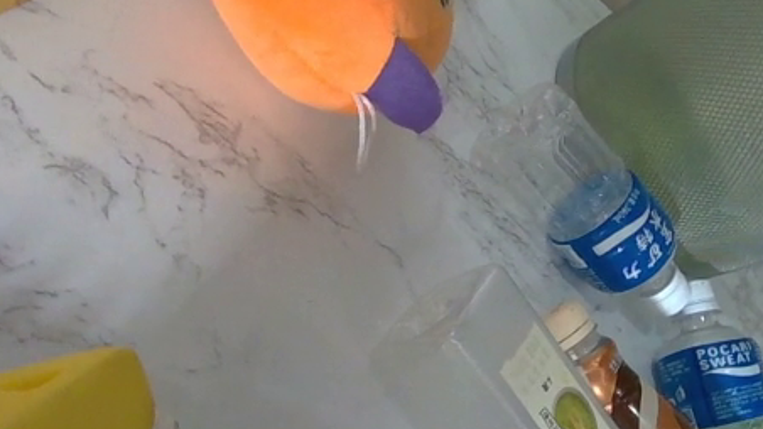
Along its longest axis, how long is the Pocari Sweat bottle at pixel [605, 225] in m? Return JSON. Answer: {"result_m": 0.166}
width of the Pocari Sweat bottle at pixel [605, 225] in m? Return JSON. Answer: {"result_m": 0.062}
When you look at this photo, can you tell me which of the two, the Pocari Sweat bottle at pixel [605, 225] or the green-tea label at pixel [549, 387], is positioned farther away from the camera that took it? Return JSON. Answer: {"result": "Pocari Sweat bottle"}
